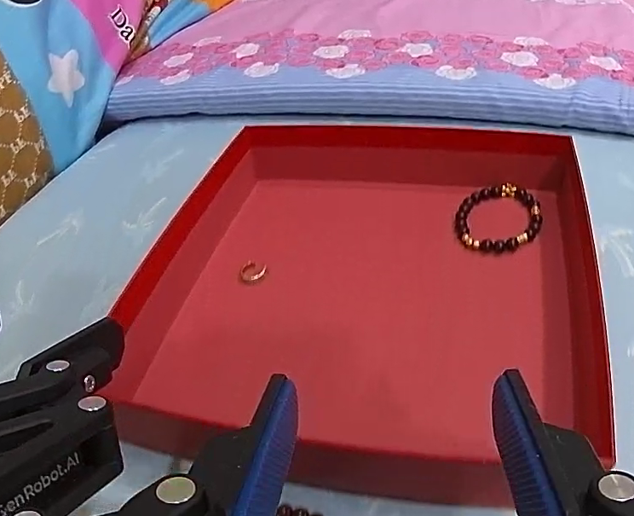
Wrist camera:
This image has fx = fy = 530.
Give the depth of point <550, 146> relative to the camera. Use centimetres. A rough figure will do. Number only.

33

Give the depth of point <240, 229> relative to the camera. Use centimetres. A rough figure will do. Number only.

37

Give the depth of point <567, 113> relative to the camera. Use centimetres. A rough figure will do. Number only.

39

Give the depth of point <385, 49> relative to the camera. Use centimetres. A rough figure will do. Number only.

52

Give the depth of point <576, 302> relative to the camera. Use centimetres. A rough figure will do. Number only.

26

Give the depth of point <221, 48> relative to the camera. Use centimetres. A rough figure will do. Number only.

59

